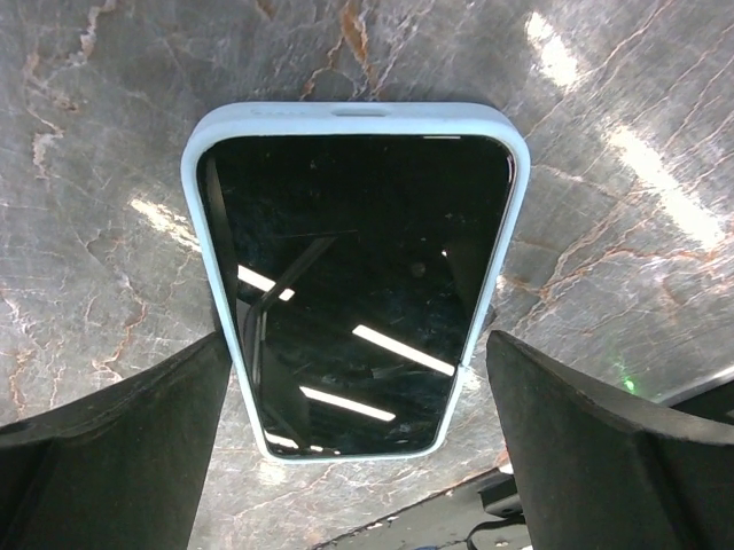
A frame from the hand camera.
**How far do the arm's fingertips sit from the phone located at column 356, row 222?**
roughly 5.5 cm

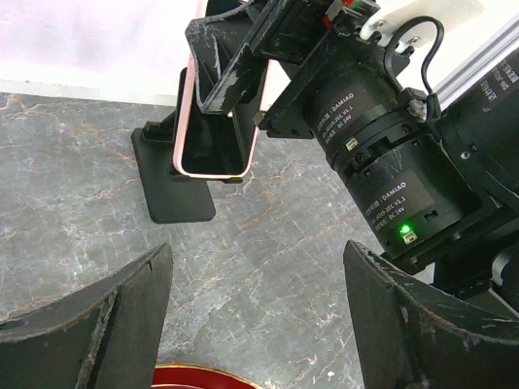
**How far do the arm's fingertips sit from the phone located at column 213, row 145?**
roughly 20.4 cm

